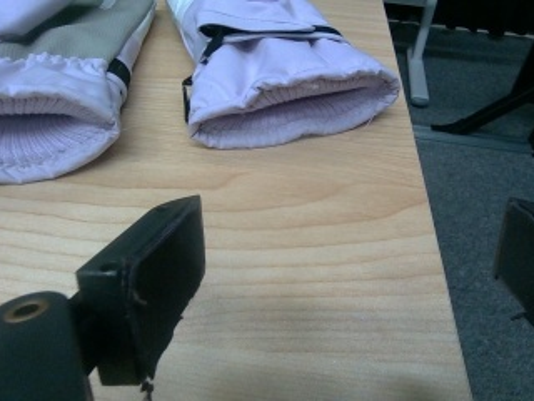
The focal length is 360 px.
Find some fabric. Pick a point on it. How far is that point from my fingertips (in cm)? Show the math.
Where the fingertips would meet: pixel (341, 221), depth ≈ 11.2 cm
Fabric: pixel (287, 86), depth ≈ 17.6 cm
Ahead = object depth − fingertip depth = 17.6 − 11.2 = 6.4 cm
Right of the fingertips ≈ -2.1 cm
Down from the fingertips ≈ -6.2 cm
Straight-line distance = √(ahead² + right² + down²) = √(6.4² + (-2.1)² + (-6.2)²) = 9.2 cm
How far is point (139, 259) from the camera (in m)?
0.06
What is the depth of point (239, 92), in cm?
17.8
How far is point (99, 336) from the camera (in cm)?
6.3
